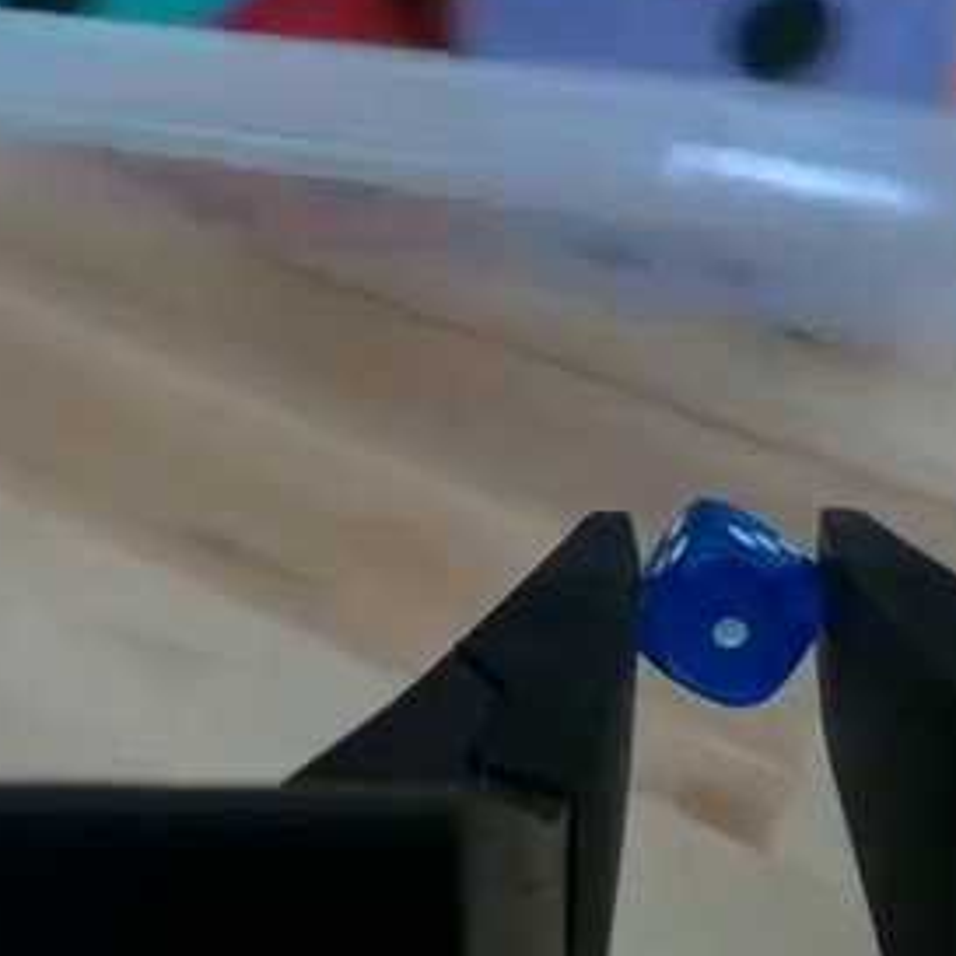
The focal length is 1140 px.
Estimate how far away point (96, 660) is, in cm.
26.6
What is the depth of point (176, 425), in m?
0.275
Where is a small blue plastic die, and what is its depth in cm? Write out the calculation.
Pixel: (730, 597)
Edge pixels: (653, 560), (806, 652)
Size in pixels = sqrt((806 - 653)^2 + (652 - 560)^2) = 179 px
True size: about 1.6 cm
Depth = focal length * true size / size in pixels = 1140 * 1.6 / 179 = 10.2 cm
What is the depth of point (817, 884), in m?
0.224
